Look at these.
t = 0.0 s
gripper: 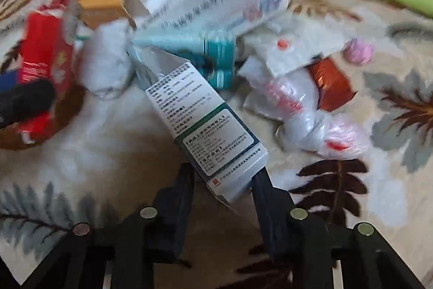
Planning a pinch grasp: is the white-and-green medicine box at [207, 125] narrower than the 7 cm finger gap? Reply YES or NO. YES
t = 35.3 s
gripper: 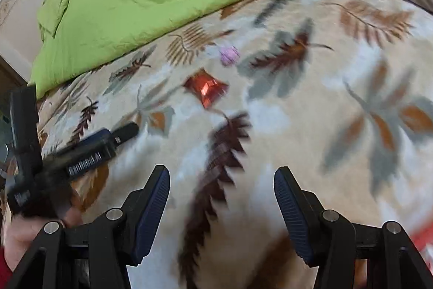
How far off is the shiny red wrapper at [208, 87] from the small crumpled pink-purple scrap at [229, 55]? 9.3 cm
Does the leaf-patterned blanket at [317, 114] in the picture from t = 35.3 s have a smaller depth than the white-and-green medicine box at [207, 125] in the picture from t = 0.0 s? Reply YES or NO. NO
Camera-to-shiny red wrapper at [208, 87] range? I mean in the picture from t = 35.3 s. 32.6 cm
